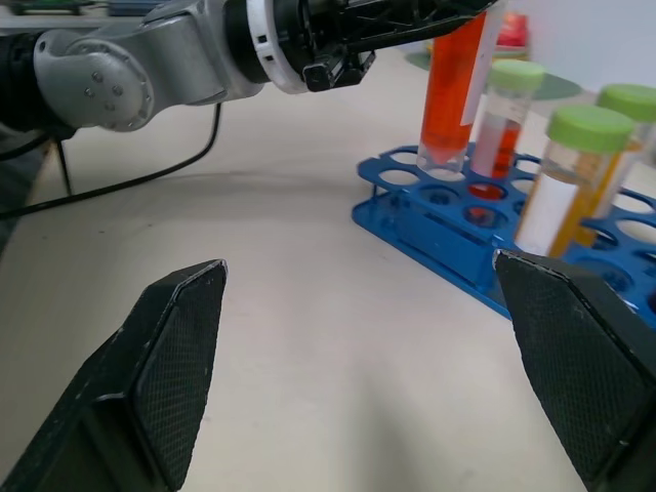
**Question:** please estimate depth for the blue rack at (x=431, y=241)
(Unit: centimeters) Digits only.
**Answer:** 27.3

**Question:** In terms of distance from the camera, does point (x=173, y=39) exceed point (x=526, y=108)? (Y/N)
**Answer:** N

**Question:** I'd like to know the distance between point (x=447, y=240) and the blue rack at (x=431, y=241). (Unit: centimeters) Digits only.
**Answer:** 1.4

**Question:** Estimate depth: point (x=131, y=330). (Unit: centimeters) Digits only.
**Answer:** 6.5

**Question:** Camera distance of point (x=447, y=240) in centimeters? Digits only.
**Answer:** 26.1

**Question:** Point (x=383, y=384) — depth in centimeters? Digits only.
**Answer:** 20.0

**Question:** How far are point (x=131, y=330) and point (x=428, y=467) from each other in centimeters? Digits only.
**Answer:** 14.9

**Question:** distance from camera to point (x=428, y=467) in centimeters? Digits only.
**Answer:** 16.7

